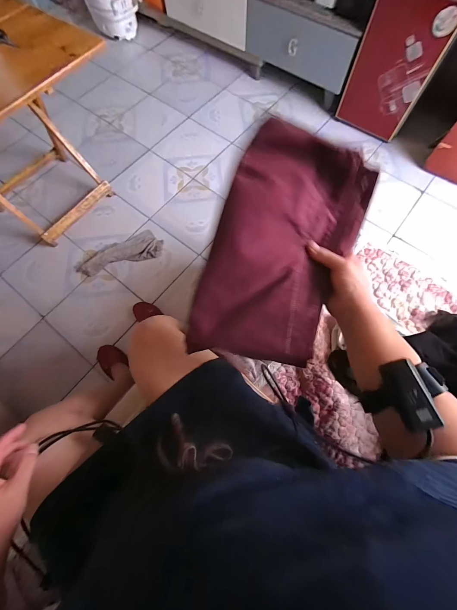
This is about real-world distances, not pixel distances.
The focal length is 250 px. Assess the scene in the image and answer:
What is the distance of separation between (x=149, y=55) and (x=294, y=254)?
5.933 ft

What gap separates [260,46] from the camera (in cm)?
123.2

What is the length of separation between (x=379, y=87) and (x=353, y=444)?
134.3cm

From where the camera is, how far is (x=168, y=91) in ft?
4.483

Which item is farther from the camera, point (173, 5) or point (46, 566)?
point (173, 5)

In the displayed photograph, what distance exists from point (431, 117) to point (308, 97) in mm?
572

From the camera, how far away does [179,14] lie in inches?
52.22

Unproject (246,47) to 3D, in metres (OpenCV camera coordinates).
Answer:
(0.092, -1.289, 1.255)

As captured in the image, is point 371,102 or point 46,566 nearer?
point 46,566

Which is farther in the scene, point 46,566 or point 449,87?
point 449,87

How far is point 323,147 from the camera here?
33.4 centimetres

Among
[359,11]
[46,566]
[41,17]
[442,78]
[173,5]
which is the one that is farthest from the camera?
[173,5]

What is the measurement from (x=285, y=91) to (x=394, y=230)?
0.935 meters

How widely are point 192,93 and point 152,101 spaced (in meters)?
0.219

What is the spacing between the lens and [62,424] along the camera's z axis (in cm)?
46.9

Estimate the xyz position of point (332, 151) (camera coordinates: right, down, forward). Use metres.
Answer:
(0.139, -0.205, 0.335)

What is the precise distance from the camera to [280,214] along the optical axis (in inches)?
13.99

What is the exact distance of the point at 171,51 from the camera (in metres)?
1.452

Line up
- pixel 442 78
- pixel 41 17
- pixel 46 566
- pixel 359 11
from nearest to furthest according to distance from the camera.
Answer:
pixel 46 566 → pixel 41 17 → pixel 359 11 → pixel 442 78

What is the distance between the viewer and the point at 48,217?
1192mm

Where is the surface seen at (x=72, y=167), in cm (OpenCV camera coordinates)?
(-73.5, -64.8, 118.3)

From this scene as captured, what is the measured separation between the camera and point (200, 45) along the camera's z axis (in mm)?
1458

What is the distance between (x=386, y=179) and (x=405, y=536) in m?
1.309
